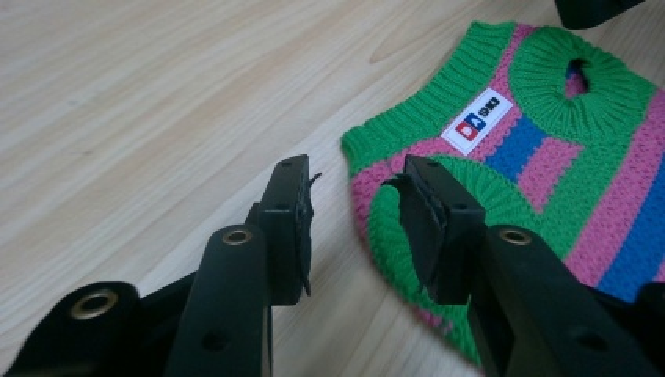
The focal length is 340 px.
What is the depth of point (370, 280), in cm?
12.5
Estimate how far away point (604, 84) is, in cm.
16.4
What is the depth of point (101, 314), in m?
0.055
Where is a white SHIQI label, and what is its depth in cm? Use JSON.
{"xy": [465, 132], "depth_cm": 14.9}
